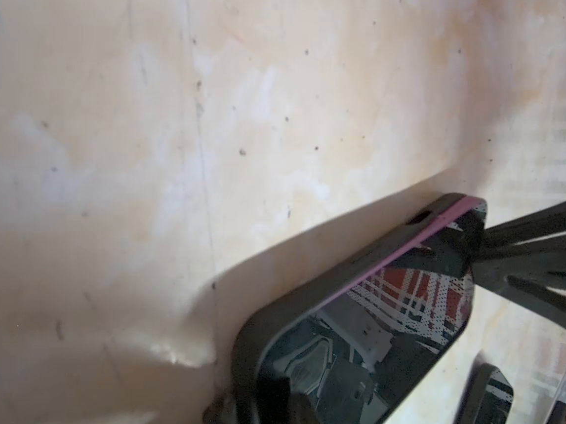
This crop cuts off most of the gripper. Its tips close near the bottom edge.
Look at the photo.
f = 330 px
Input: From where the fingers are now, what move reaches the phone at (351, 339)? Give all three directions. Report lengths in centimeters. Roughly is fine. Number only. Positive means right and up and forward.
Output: [+3, +1, +2]
